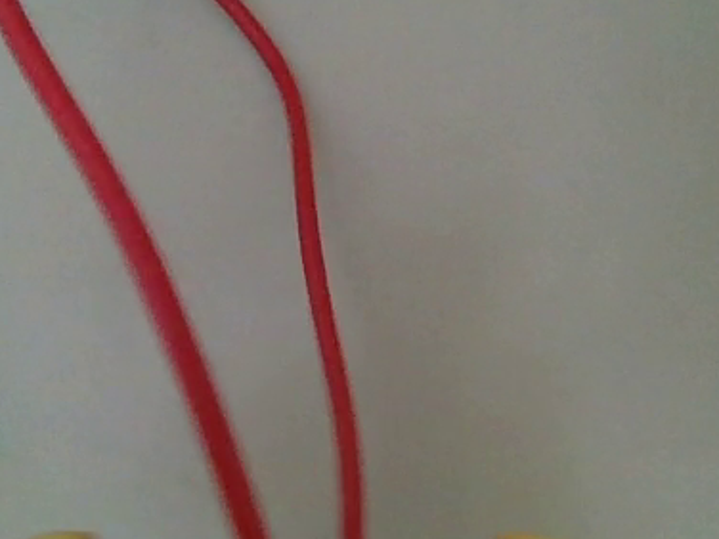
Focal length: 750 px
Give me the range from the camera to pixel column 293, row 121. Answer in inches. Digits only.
4.9
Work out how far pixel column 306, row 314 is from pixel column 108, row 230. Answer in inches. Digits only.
1.5
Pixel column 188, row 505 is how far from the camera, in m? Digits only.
0.129
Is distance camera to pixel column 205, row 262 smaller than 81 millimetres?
No.
